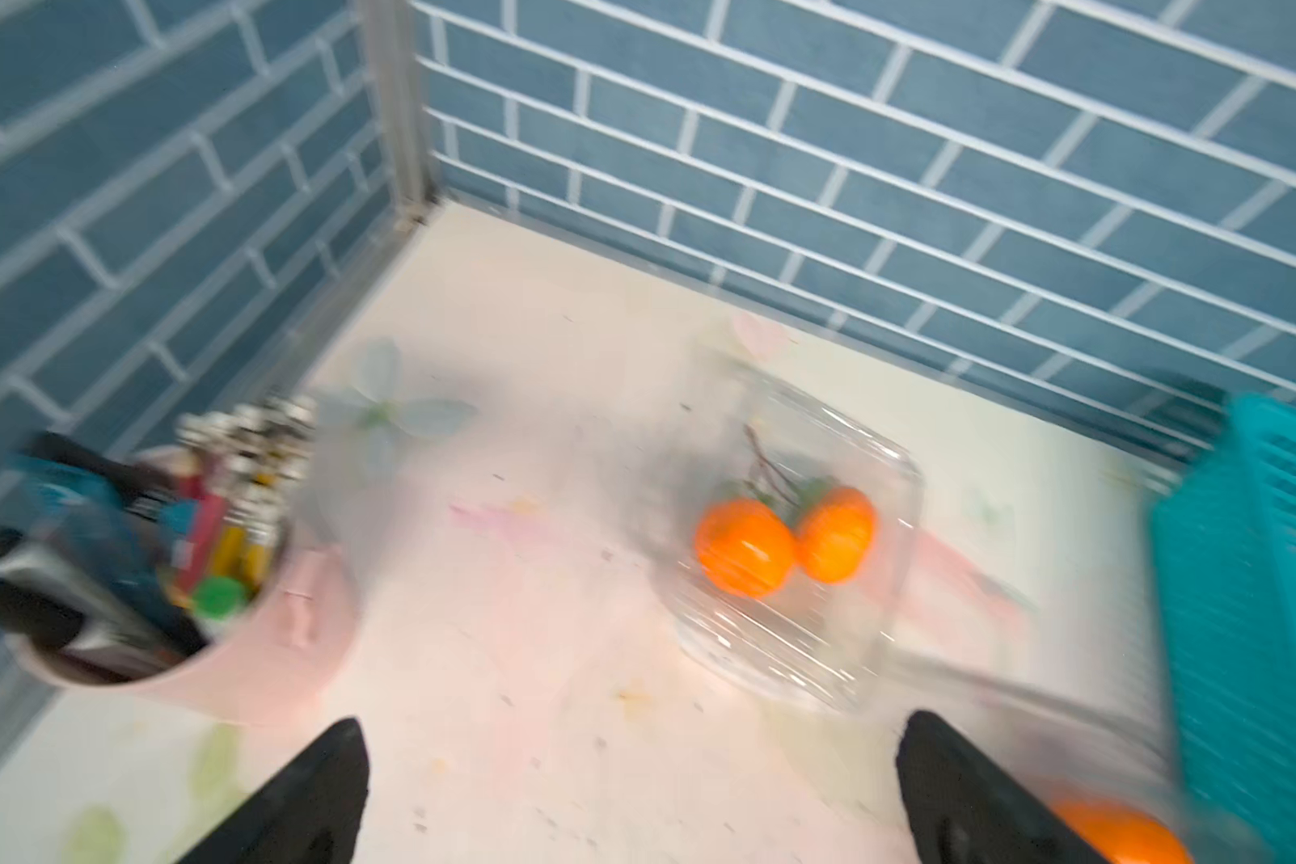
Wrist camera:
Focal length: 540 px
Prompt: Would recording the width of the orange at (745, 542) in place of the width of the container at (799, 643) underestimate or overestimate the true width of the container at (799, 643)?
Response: underestimate

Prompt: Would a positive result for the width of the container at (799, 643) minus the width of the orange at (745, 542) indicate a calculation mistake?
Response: no

